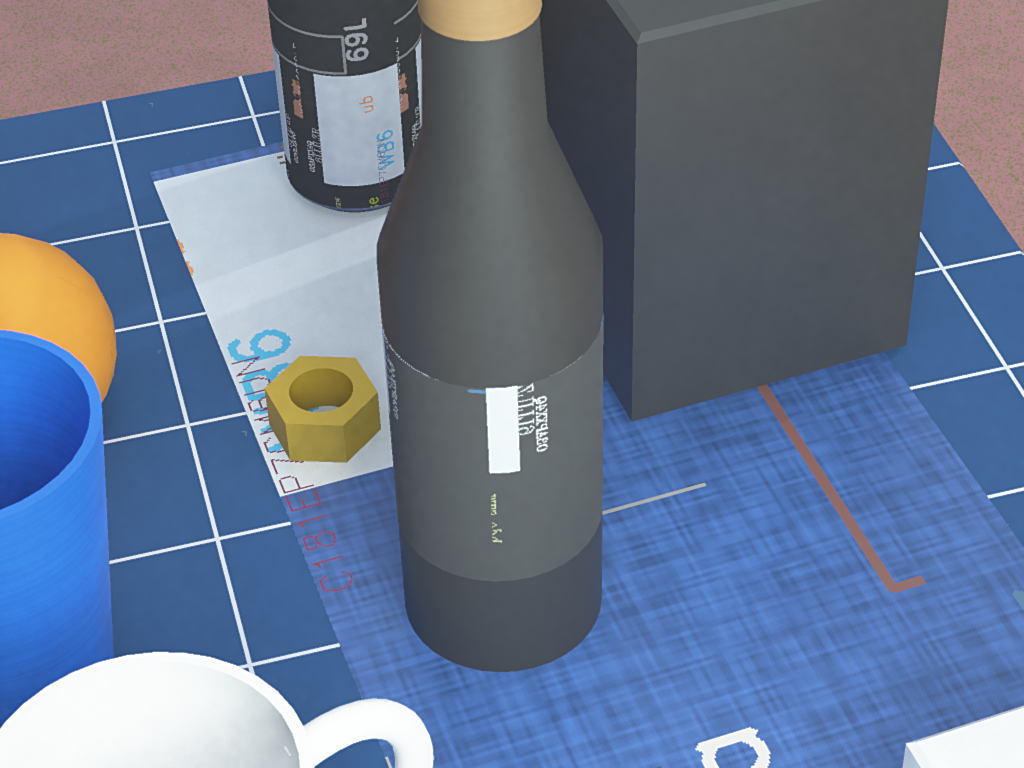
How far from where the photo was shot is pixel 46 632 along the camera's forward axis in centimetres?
63.7

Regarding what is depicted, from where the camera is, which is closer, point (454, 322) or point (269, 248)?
point (454, 322)

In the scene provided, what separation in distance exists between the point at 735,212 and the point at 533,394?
0.13 meters

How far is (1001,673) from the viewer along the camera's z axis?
0.69m

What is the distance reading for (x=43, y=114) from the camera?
0.90 metres

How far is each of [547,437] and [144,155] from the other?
1.003 ft

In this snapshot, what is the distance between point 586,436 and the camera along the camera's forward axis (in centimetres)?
64.3

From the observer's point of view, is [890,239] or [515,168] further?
[890,239]

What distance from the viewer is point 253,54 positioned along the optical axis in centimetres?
228.6

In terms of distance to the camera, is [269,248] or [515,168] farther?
[269,248]

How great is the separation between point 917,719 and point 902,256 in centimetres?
16.2

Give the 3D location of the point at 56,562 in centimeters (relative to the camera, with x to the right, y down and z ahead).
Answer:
(-12.1, 4.7, 62.1)

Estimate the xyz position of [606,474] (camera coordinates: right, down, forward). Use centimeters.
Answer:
(3.0, 2.9, 75.0)

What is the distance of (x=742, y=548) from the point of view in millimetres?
725

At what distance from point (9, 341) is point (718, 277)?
0.732ft

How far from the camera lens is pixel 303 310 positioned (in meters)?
0.81

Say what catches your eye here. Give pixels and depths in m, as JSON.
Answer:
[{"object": "nut", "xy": [320, 390], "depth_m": 0.771}]

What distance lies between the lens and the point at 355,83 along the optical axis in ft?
2.65
